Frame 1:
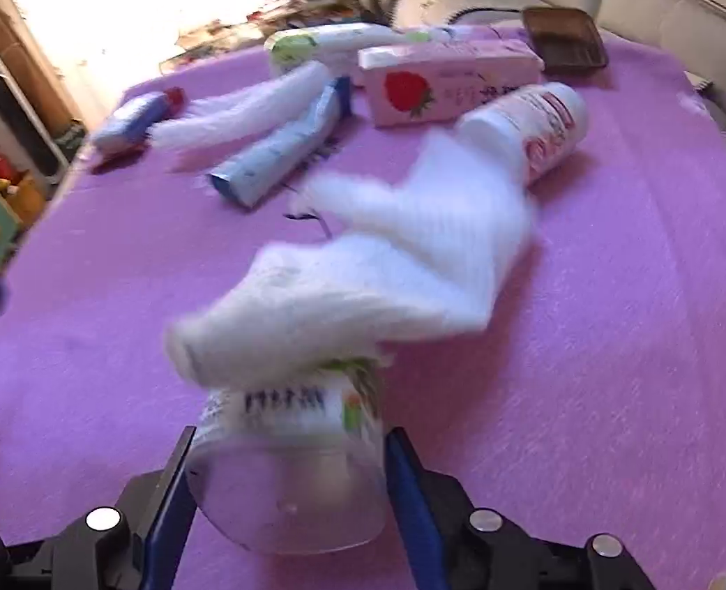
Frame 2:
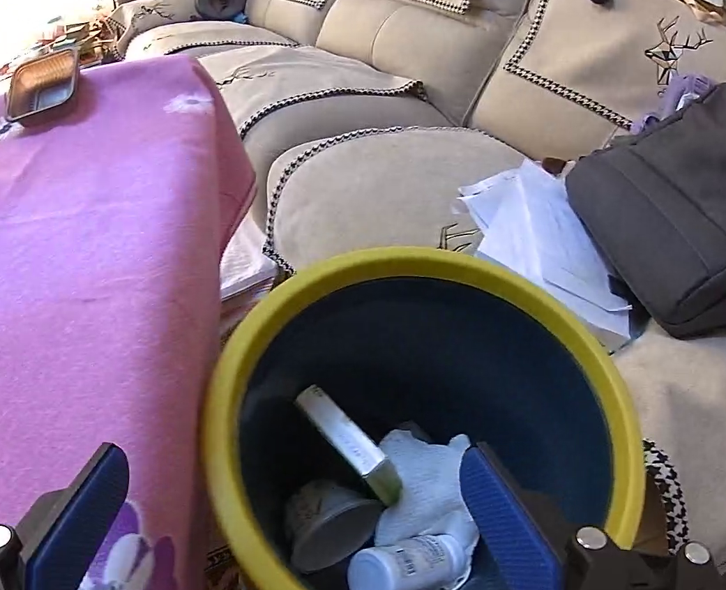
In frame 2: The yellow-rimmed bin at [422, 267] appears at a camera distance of 26.6 cm.
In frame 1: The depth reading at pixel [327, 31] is 30.6 cm.
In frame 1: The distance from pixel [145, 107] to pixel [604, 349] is 42.4 cm.
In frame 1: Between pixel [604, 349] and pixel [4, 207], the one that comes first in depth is pixel [604, 349].
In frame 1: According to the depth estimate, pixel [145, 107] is 35.7 cm from the camera.
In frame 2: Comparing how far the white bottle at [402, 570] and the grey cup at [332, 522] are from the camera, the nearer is the white bottle.
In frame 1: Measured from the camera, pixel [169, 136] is 28.1 cm away.
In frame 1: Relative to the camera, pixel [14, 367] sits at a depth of 20.4 cm.
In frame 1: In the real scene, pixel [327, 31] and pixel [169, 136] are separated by 15.5 cm, point to point.
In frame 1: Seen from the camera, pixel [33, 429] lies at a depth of 17.2 cm.
